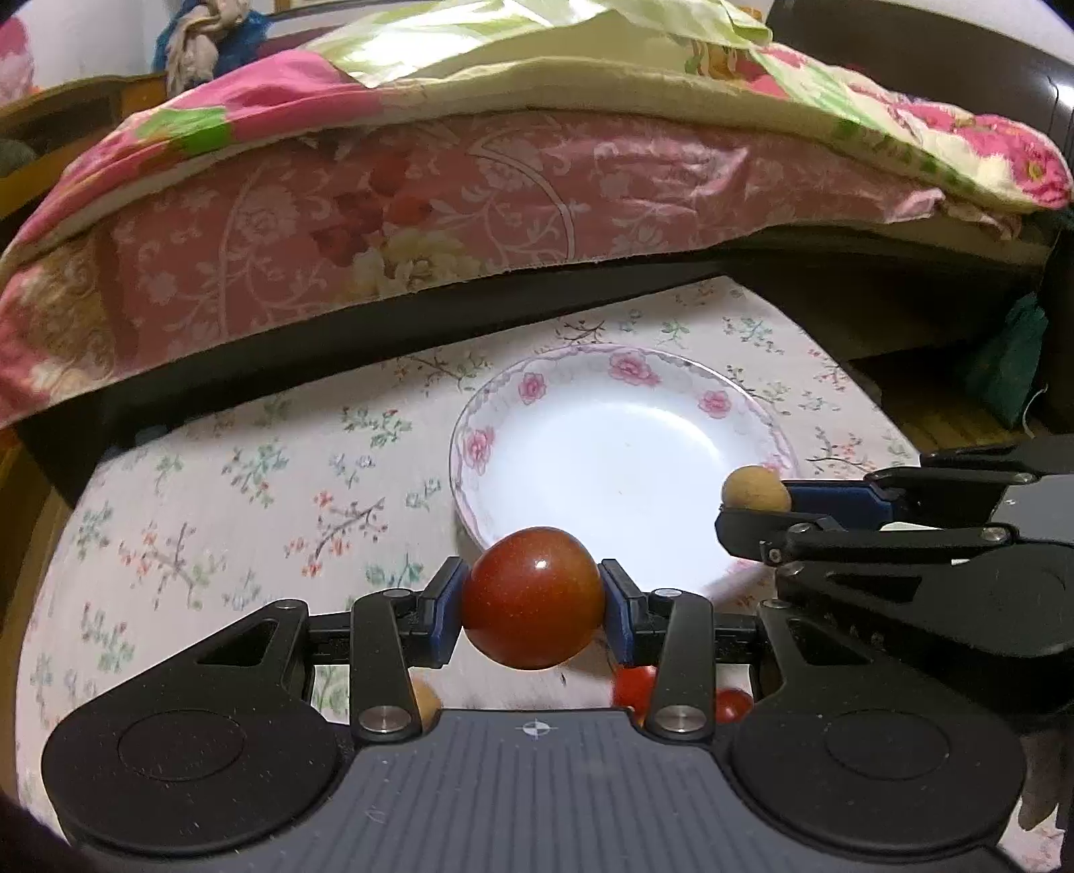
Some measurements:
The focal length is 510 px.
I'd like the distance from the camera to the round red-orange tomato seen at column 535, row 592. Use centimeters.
Close to 12.3 centimeters.

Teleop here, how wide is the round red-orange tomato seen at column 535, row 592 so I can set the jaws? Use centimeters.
About 3.9 centimeters, judging by the image.

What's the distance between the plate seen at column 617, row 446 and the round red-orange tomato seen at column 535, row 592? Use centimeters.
Straight line: 17.8 centimeters.

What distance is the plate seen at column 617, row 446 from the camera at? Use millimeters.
Estimated at 290 millimeters.

